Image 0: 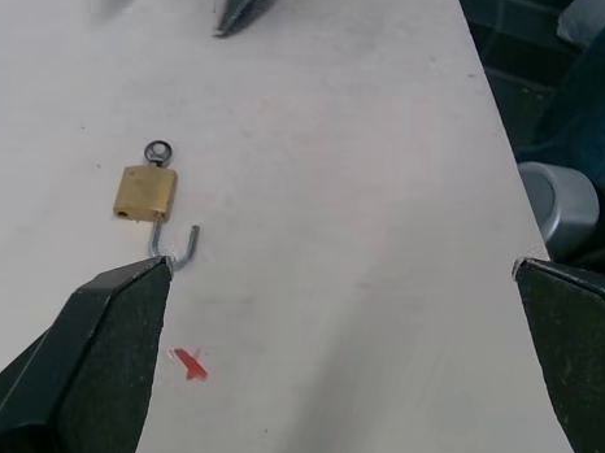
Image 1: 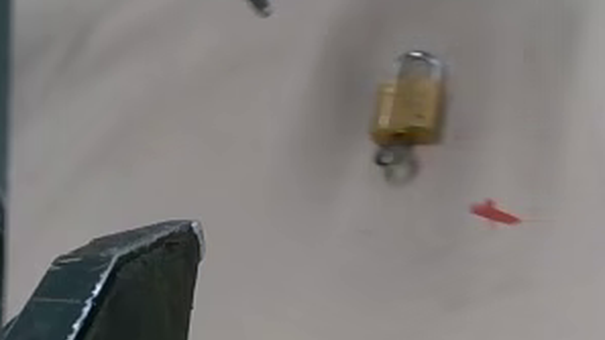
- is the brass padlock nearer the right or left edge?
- Right
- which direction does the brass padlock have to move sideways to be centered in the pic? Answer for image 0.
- Right
